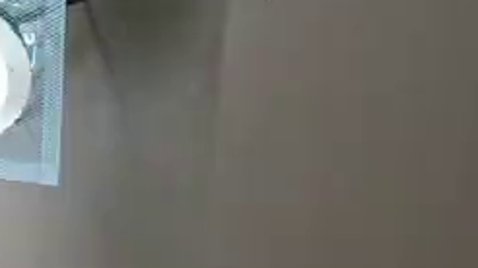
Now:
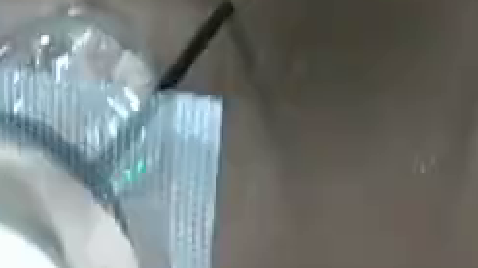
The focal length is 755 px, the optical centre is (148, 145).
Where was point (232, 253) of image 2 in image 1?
[88, 159]
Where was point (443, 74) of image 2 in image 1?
[201, 41]
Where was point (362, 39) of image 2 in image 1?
[157, 20]
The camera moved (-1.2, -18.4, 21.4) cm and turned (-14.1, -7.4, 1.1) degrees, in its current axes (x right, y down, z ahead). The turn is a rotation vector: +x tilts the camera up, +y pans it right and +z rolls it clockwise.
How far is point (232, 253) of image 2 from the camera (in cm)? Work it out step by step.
Match in image 1: (88, 159)
Lens distortion: small
With the camera's turn undone = (88, 159) rotated by (14.1, 7.4, -1.1) degrees = (184, -30)
Shift in y = -30 - 253 = -283 px
Pixels from centre = -30 - 145 = -175 px
Depth = (focal length × move down - pixels from centre × move ahead) / shift = (755 × (-18.4) - (-175) × 21.4) / (-283) = (-13892 - (-3745)) / (-283) = -10147 / (-283) = 35.9 cm
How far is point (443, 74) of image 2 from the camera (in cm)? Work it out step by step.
Match in image 1: (201, 41)
Lens distortion: small
With the camera's turn undone = (201, 41) rotated by (14.1, 7.4, -1.1) degrees = (304, -165)
Shift in y = -165 - 74 = -239 px
Pixels from centre = -165 - 145 = -310 px
Depth = (focal length × move down - pixels from centre × move ahead) / shift = (755 × (-18.4) - (-310) × 21.4) / (-239) = (-13892 - (-6634)) / (-239) = -7258 / (-239) = 30.4 cm
